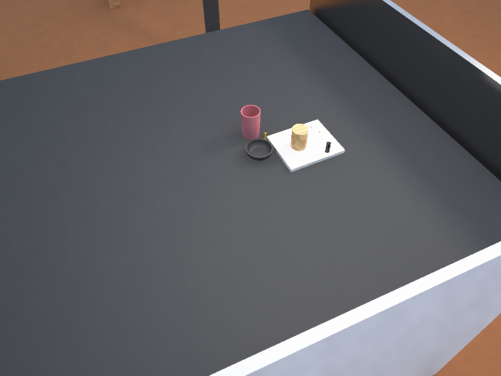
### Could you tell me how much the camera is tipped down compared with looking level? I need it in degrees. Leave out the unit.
50

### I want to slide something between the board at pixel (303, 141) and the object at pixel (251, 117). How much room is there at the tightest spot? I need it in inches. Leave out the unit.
0.9

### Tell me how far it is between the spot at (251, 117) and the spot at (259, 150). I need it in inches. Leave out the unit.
3.5

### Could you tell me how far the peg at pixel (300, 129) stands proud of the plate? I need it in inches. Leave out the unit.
2.2

